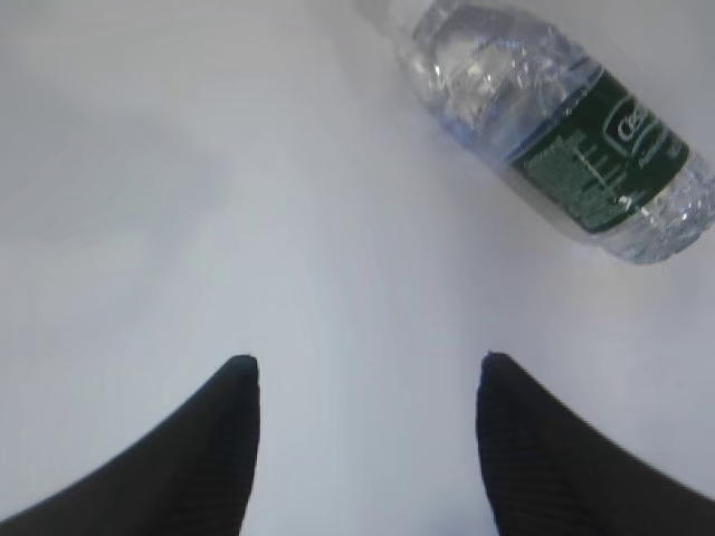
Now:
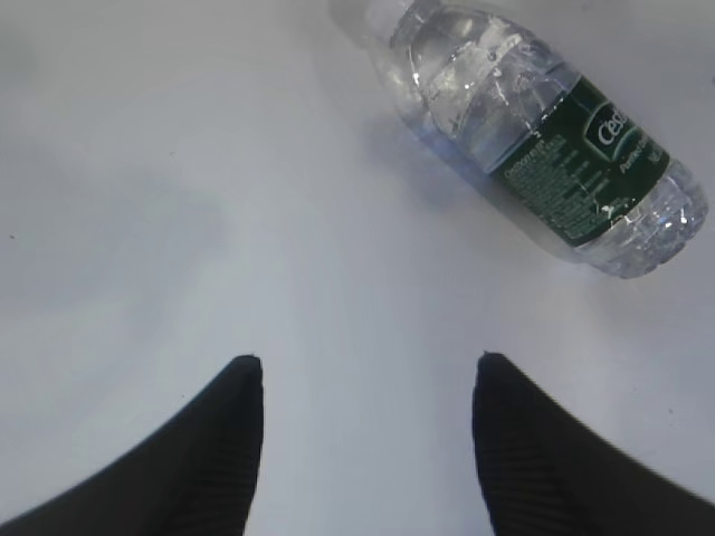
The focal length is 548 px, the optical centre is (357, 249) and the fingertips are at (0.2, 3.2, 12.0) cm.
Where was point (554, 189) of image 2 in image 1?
[573, 181]
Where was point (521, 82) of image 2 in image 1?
[543, 76]
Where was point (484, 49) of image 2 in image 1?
[508, 44]
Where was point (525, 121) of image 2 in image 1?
[546, 111]
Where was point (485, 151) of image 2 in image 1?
[505, 139]
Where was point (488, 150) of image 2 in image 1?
[508, 138]
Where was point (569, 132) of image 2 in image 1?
[589, 128]
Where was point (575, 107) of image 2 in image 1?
[597, 103]
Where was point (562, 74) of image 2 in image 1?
[585, 69]
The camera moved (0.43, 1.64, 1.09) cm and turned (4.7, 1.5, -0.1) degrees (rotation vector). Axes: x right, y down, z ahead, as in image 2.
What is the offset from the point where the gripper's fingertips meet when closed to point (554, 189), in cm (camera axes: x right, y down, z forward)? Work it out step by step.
In image 1: (573, 181)
Lens distortion: small
Corrected for the turn = (573, 181) rotated by (-4.7, -1.5, 0.1) degrees = (555, 227)
Disparity in y = 227 - 189 = 38 px
Pixels from centre = 227 - 249 = -22 px
Depth = (focal length * move down - pixels from centre * move ahead) / disparity = (548 * 1.64 - (-22) * 1.09) / 38 = (898.72 - (-23.98)) / 38 = 922.7 / 38 = 24.3 cm
Right of the camera = (x - centre x) * depth / focal length = (554 - 357) * 24.3 / 548 = 8.7 cm
Down from the camera = (y - centre y) * depth / focal length = (189 - 249) * 24.3 / 548 = -2.7 cm
Offset = (right, down, depth) - fingertips = (8.7, -2.7, 24.3) - (0.2, 3.2, 12.0) = (8.5, -5.9, 12.3) cm
If I closed now, would that point be between the fingertips? no
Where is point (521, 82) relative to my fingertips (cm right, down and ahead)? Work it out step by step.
In image 1: (543, 76)
Lens distortion: small
Corrected for the turn = (543, 76) rotated by (-4.7, -1.5, 0.1) degrees = (524, 126)
Disparity in y = 126 - 82 = 44 px
Pixels from centre = 126 - 249 = -123 px
Depth = (focal length * move down - pixels from centre * move ahead) / disparity = (548 * 1.64 - (-123) * 1.09) / 44 = (898.72 - (-134.07)) / 44 = 1032.79 / 44 = 23.5 cm
Right of the camera = (x - centre x) * depth / focal length = (521 - 357) * 23.5 / 548 = 7.0 cm
Down from the camera = (y - centre y) * depth / focal length = (82 - 249) * 23.5 / 548 = -7.2 cm
Offset = (right, down, depth) - fingertips = (7.0, -7.2, 23.5) - (0.2, 3.2, 12.0) = (6.8, -10.4, 11.5) cm
If I closed now, would that point be between the fingertips? no
